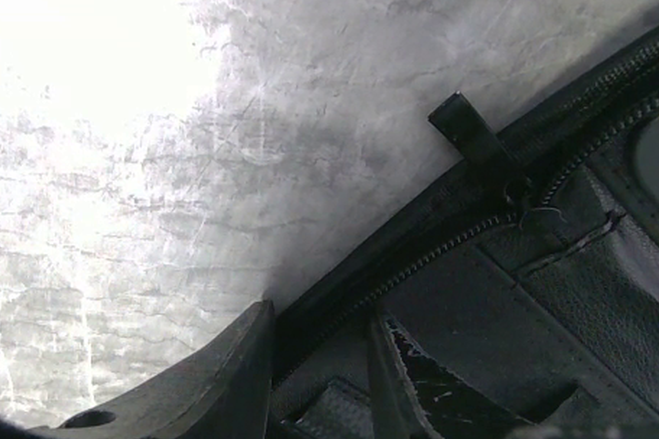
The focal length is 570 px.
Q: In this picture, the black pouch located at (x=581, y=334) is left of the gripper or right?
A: Right.
